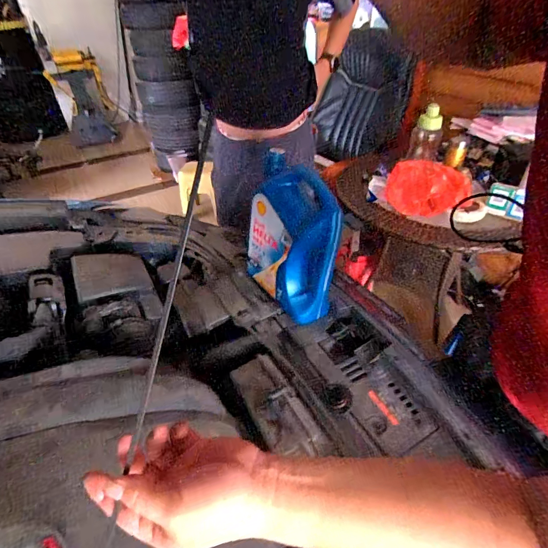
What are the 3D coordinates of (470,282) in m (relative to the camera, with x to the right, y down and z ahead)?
(0.844, 0.038, 1.434)

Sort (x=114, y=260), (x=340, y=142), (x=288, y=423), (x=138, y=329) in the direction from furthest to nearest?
(x=340, y=142) > (x=114, y=260) > (x=138, y=329) > (x=288, y=423)

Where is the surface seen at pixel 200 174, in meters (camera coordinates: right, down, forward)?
(-0.570, -0.773, 2.591)

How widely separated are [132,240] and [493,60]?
1.557m

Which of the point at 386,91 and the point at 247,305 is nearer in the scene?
the point at 247,305

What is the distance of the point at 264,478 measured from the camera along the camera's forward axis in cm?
25.9

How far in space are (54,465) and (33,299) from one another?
38.3cm

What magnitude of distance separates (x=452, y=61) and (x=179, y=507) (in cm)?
178.8

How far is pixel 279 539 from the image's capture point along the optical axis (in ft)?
0.815

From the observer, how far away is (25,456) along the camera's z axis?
0.417 metres

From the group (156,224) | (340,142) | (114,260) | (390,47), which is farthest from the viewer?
(340,142)

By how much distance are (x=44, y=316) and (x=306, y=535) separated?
0.633 m

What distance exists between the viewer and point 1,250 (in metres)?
0.796

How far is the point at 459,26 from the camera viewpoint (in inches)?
57.88

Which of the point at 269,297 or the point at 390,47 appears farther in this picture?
the point at 390,47

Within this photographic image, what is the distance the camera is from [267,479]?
259 mm

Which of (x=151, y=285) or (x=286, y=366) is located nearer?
(x=286, y=366)

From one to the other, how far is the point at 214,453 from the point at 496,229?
1160 millimetres

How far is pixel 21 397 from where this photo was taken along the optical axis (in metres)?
0.475

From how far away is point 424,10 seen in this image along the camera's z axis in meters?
1.615

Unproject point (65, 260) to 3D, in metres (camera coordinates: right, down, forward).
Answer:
(-0.509, -0.033, 0.817)

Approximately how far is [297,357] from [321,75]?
44.47 inches

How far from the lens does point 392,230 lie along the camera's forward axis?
1.123 meters
